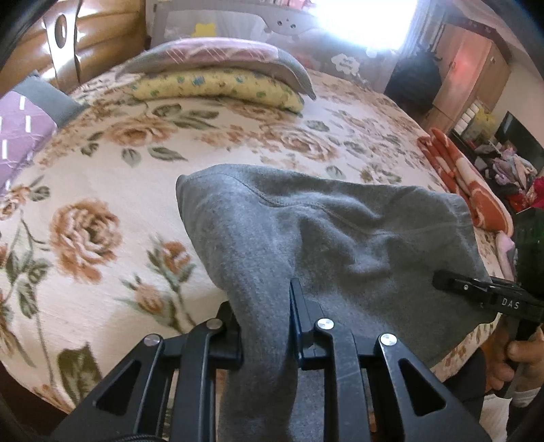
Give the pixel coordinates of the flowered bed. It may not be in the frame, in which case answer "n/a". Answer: (102, 177)
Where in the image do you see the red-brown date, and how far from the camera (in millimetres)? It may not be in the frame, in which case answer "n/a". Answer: n/a
